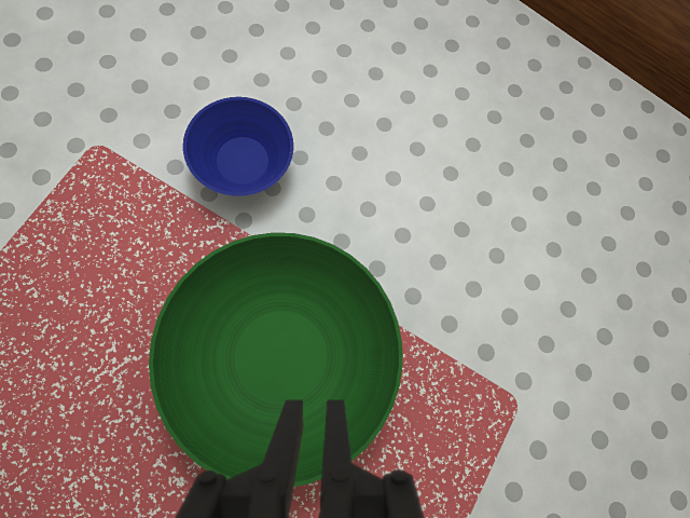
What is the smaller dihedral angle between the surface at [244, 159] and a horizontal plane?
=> 0 degrees
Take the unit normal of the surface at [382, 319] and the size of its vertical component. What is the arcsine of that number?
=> 24 degrees
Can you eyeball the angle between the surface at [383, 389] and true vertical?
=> 25 degrees
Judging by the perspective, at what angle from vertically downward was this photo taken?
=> 16 degrees
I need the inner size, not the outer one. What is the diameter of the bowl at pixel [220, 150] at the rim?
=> 0.090 meters
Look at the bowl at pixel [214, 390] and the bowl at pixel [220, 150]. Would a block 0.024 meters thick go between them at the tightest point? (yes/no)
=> Yes
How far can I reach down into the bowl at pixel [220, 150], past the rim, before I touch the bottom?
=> 0.030 meters
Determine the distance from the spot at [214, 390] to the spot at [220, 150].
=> 0.217 meters
